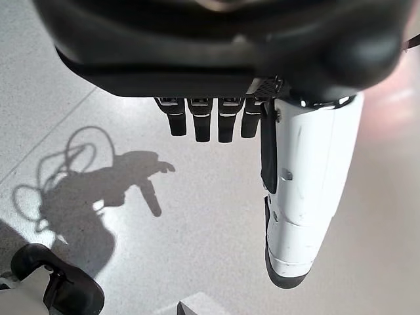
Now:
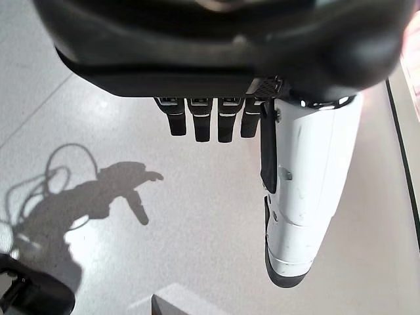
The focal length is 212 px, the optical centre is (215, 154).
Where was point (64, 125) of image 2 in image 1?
[106, 119]
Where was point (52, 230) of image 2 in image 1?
[87, 224]
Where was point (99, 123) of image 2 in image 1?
[139, 119]
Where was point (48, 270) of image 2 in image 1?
[80, 265]
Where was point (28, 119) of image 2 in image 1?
[73, 110]
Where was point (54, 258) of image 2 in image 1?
[87, 253]
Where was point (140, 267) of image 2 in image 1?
[168, 271]
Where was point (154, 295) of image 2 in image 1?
[180, 303]
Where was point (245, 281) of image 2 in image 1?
[271, 298]
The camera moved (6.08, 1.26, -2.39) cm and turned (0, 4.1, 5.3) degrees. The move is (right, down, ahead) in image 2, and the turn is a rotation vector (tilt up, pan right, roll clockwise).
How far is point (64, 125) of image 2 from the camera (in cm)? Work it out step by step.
Same point in image 1: (106, 119)
Lens distortion: small
With the camera's turn undone = (106, 119) rotated by (0, -4.1, -5.3) degrees = (83, 129)
Parallax in x = 83 − 64 = 19 px
Pixels from centre = 83 − 215 = -132 px
Depth = (focal length × move right − pixels from centre × move ahead) ÷ parallax = (212 × 6.08 − (-132) × (-2.39)) ÷ 19 = (1288.96 − 315.48) ÷ 19 = 973.48 ÷ 19 = 51.2 cm
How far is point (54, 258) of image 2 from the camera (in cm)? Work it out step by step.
Same point in image 1: (87, 253)
Lens distortion: small
With the camera's turn undone = (87, 253) rotated by (0, -4.1, -5.3) degrees = (76, 270)
Parallax in x = 76 − 54 = 22 px
Pixels from centre = 76 − 215 = -139 px
Depth = (focal length × move right − pixels from centre × move ahead) ÷ parallax = (212 × 6.08 − (-139) × (-2.39)) ÷ 22 = (1288.96 − 332.21) ÷ 22 = 956.75 ÷ 22 = 43.5 cm
